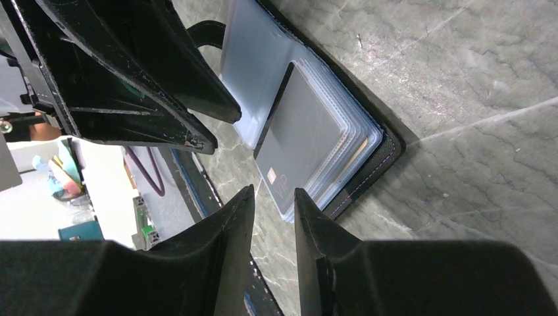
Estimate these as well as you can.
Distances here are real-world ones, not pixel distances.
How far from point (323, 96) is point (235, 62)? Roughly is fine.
roughly 92 millimetres
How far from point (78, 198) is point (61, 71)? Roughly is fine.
roughly 3195 millimetres
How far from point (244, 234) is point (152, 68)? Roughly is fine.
roughly 139 millimetres
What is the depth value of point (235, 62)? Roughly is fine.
Point (235, 62) sits about 205 millimetres away.
